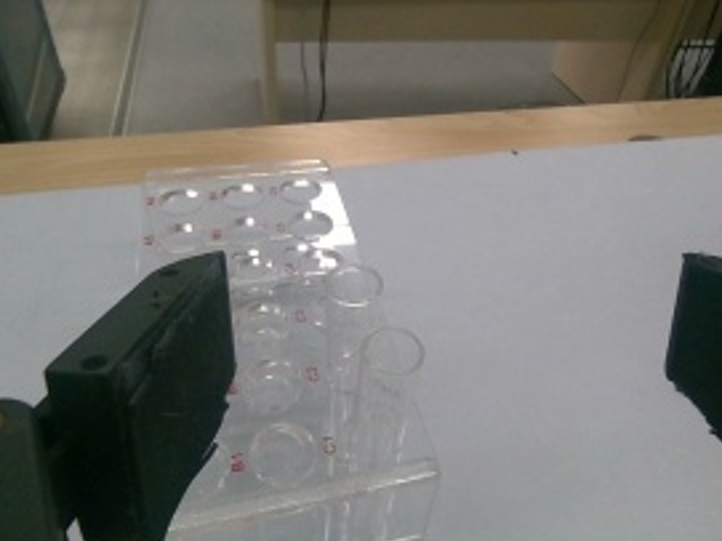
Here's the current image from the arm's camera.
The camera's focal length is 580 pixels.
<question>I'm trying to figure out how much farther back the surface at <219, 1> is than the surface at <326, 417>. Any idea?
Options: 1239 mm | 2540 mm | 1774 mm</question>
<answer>2540 mm</answer>
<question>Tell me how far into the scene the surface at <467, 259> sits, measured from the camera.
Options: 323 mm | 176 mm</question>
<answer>323 mm</answer>
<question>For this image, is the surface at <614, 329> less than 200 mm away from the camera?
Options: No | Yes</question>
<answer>No</answer>
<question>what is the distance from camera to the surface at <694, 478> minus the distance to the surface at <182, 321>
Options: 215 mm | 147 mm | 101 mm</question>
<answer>147 mm</answer>
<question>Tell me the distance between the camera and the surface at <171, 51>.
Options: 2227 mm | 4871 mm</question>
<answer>2227 mm</answer>
